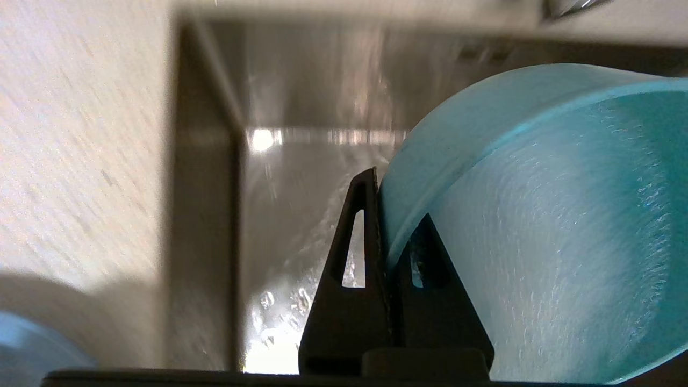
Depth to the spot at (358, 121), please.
43.4 cm
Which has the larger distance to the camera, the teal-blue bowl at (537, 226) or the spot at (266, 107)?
the spot at (266, 107)
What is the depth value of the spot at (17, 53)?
23.2 cm
